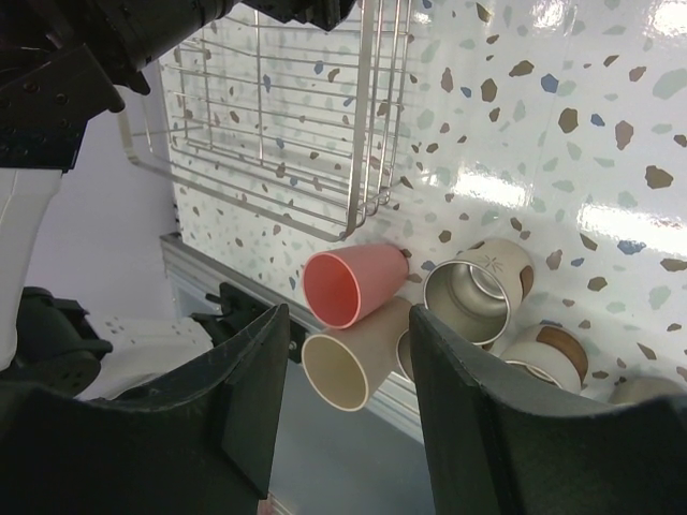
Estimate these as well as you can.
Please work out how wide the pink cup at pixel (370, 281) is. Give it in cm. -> 7.2
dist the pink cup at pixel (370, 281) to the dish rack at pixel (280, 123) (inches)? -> 10.0
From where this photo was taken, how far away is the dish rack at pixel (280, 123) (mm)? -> 532
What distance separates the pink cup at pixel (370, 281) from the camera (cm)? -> 41.0
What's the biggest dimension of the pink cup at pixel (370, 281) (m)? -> 0.116
